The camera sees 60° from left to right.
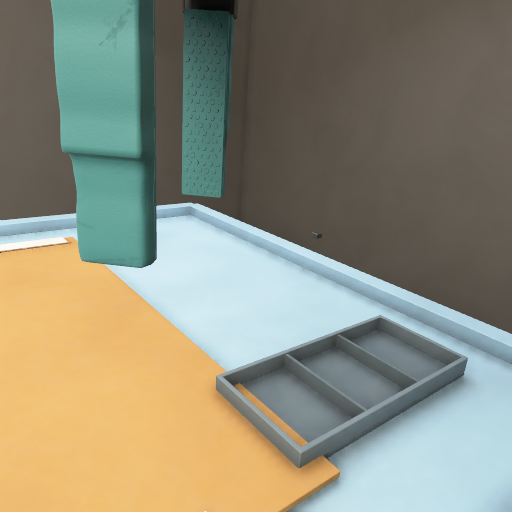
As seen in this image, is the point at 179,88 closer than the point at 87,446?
No

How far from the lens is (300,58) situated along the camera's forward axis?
2769 millimetres

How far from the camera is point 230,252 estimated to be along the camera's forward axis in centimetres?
126.5

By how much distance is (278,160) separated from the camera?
10.095 feet

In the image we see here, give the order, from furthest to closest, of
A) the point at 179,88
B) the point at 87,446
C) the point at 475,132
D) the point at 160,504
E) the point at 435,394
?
the point at 179,88 → the point at 475,132 → the point at 435,394 → the point at 87,446 → the point at 160,504

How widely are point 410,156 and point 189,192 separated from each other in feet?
7.299

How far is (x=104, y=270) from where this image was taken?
1.047m

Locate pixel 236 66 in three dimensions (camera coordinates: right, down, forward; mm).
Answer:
(-136, -1324, 3114)

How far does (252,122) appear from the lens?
3.237 m

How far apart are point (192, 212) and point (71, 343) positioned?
926mm

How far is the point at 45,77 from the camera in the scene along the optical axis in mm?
2423

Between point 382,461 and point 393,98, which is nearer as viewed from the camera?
point 382,461

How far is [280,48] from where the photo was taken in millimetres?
2894

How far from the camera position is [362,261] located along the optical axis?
2627 mm

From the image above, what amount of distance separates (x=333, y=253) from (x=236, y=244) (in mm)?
1563

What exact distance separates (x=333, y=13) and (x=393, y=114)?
72.1cm

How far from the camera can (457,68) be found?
2.019 metres

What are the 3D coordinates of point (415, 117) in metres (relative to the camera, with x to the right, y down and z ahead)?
(0.794, -0.689, 2.219)

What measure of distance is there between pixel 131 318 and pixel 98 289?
15.7 cm

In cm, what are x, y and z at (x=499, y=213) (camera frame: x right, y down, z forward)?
(107.7, -18.8, 197.1)

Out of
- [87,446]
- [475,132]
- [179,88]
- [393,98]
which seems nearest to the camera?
[87,446]

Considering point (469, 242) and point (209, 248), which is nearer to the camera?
point (209, 248)

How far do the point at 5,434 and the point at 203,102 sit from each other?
19.78 inches
